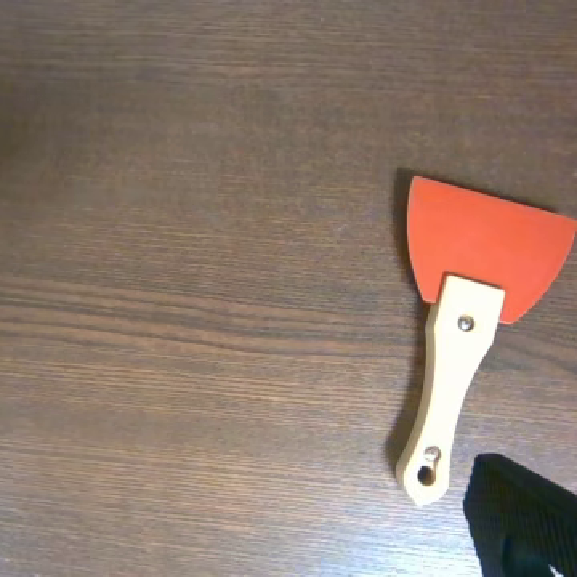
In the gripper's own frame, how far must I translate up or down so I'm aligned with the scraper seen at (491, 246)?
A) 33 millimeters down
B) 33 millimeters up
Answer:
A
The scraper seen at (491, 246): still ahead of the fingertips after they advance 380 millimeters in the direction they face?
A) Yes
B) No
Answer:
B
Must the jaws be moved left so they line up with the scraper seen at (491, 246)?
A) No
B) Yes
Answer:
A
